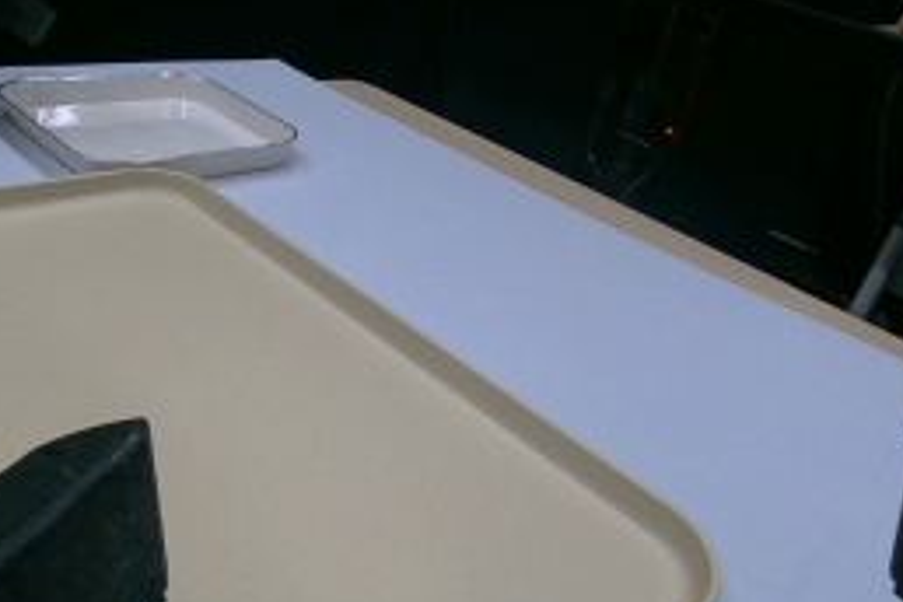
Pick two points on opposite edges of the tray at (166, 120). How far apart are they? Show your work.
True size ≈ 16.8 cm
Opposite edges: (14, 120), (291, 128)
Size in pixels = √((291 − 14)² + (128 − 120)²) = 277 px
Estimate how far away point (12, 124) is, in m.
0.484
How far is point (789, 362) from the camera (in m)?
0.411
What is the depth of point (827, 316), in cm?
50.6
